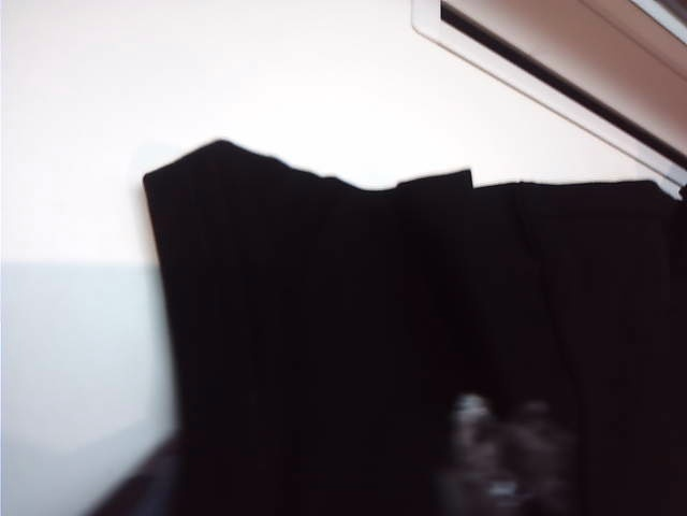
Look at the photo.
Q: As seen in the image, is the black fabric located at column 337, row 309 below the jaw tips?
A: no
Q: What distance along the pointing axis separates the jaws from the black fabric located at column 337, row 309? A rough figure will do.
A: 6 cm
